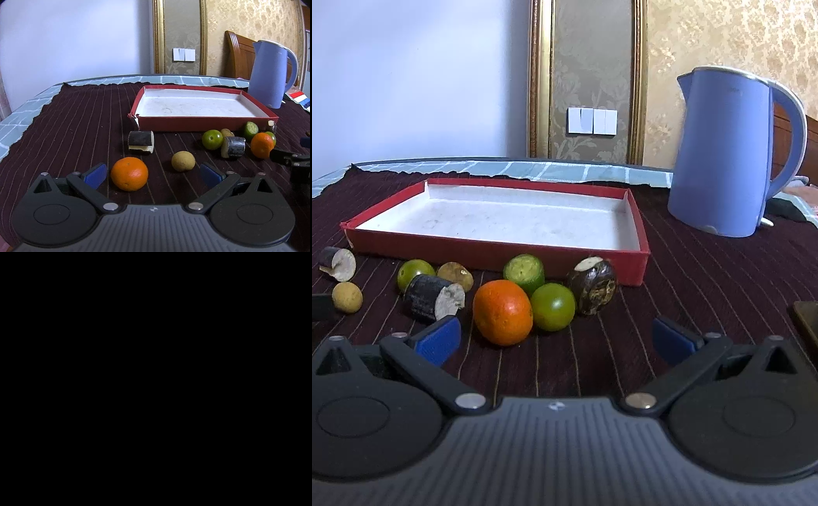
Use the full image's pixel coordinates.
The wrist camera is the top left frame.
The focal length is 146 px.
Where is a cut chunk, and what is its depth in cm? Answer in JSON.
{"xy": [141, 142], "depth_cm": 20.5}
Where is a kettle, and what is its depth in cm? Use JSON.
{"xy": [270, 74], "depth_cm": 34.0}
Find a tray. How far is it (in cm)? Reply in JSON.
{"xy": [207, 124], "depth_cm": 24.7}
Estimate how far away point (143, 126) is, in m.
0.25
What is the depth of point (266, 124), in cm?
24.9
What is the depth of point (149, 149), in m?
0.21
